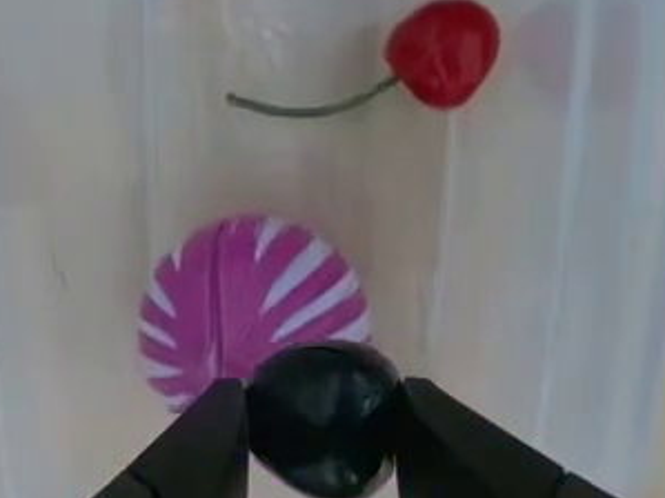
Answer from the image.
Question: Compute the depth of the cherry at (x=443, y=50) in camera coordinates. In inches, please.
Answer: 6.3 inches

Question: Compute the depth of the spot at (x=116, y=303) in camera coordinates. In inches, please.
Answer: 7.9 inches

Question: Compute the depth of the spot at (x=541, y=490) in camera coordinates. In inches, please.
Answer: 2.9 inches

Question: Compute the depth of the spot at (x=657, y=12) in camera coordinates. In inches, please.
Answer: 6.9 inches

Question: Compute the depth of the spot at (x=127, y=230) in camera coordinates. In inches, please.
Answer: 7.7 inches

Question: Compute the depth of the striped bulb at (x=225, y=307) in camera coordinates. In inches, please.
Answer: 5.9 inches

